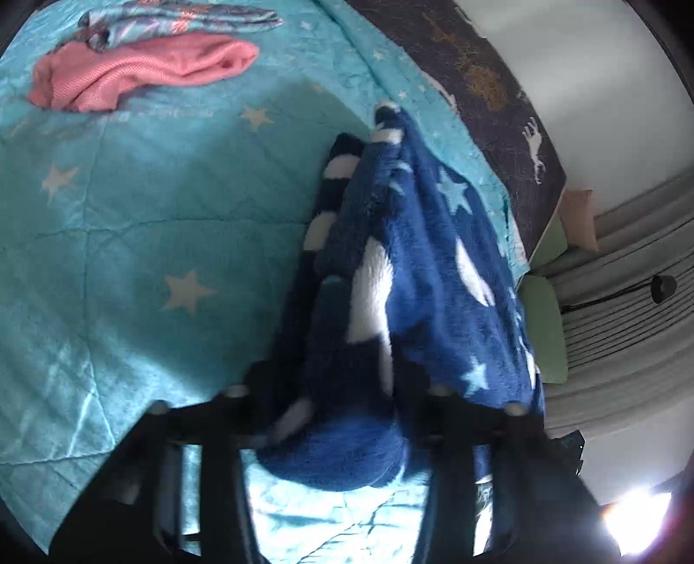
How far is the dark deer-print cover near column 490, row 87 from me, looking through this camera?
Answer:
Close to 65.7 cm.
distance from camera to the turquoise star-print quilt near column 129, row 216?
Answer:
Around 9.4 cm.
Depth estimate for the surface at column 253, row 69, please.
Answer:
The surface at column 253, row 69 sits about 18.0 cm away.
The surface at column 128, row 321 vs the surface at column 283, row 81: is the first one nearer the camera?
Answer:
Yep.
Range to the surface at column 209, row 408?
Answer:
It's about 6.7 cm away.
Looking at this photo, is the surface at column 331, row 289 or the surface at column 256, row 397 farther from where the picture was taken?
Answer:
The surface at column 331, row 289.
